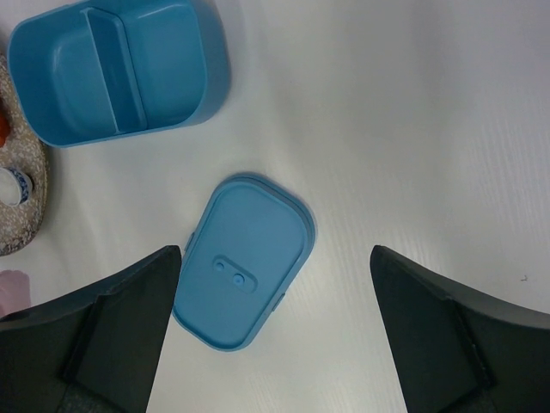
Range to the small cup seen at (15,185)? 13.3 in.
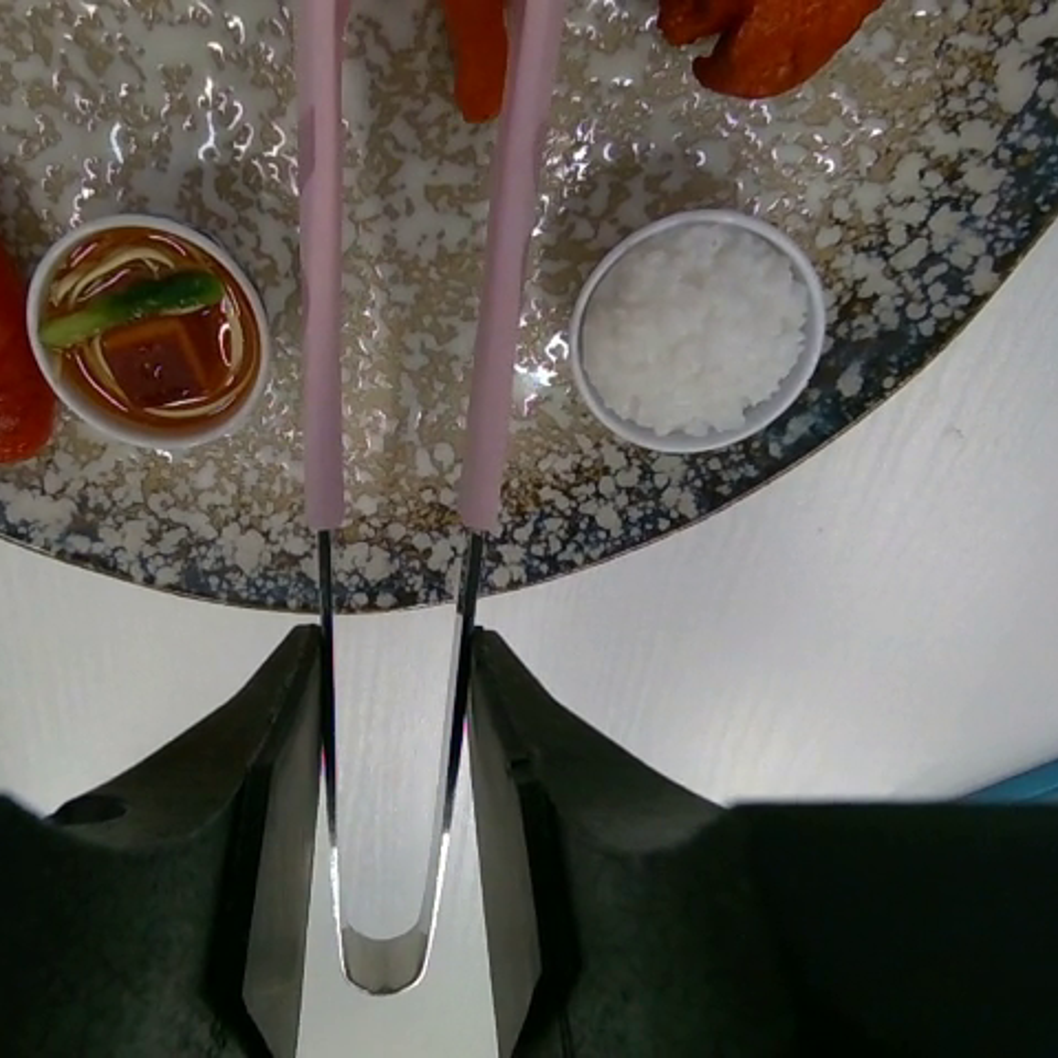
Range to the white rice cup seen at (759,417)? 6.0 in.
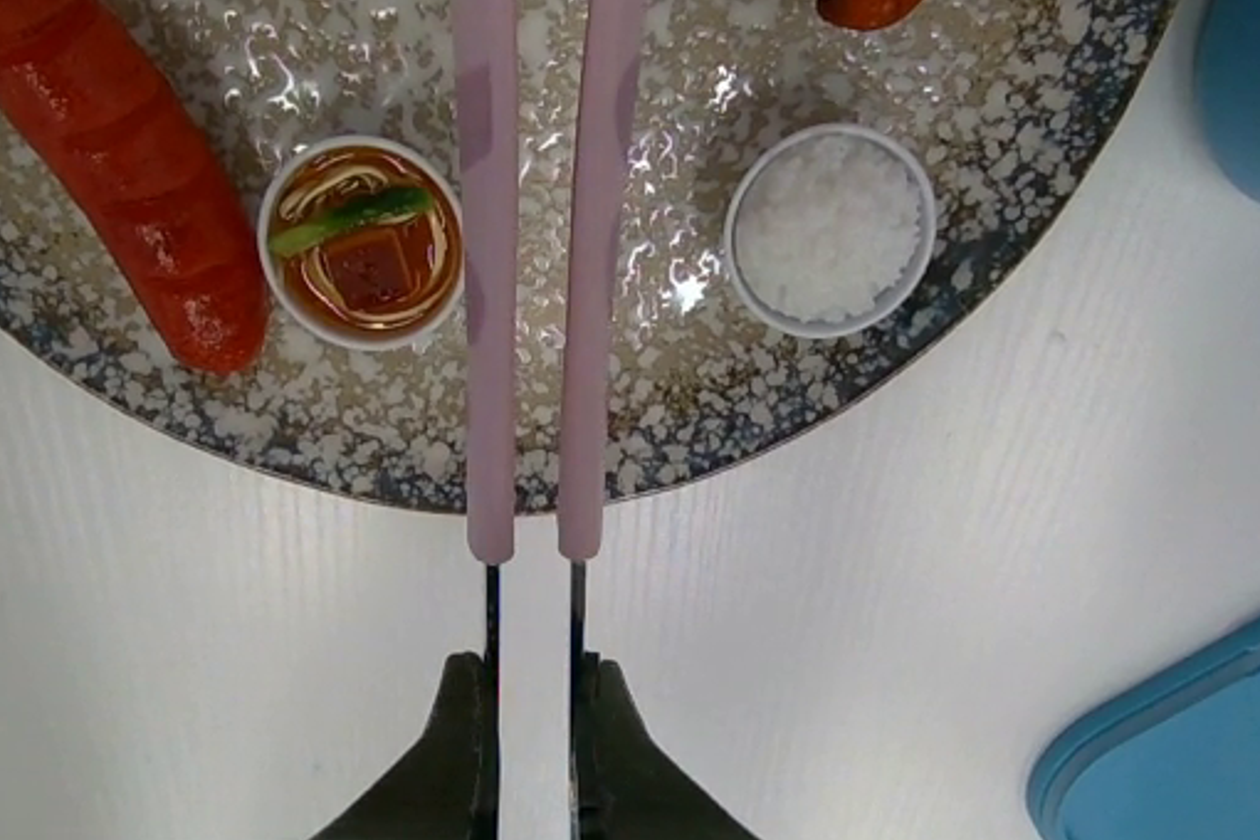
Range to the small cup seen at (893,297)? 7.9 in.
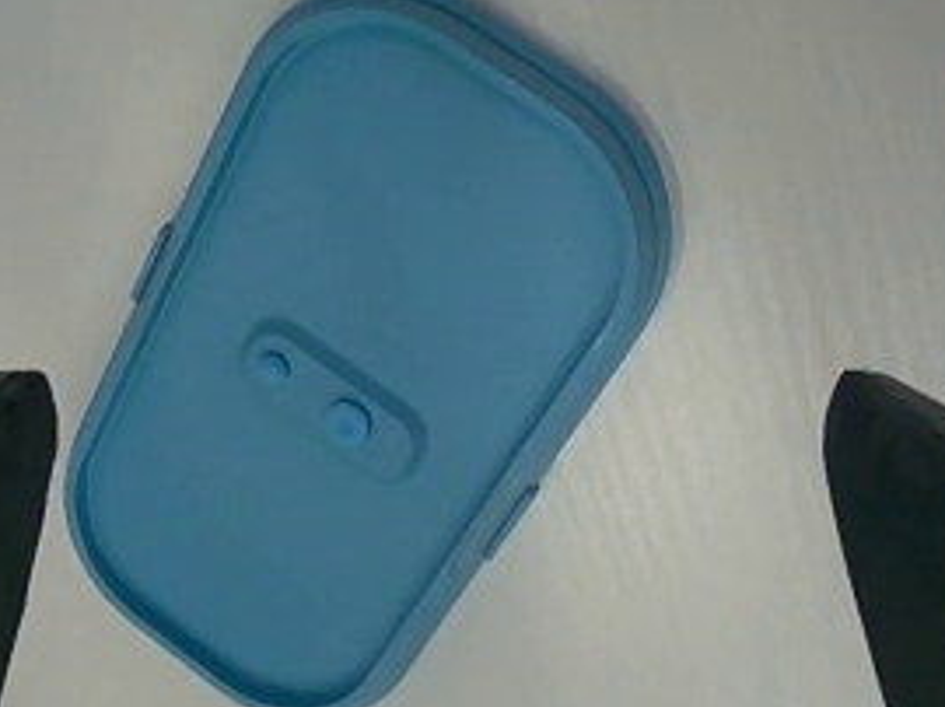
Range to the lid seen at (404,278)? 11.6 in.
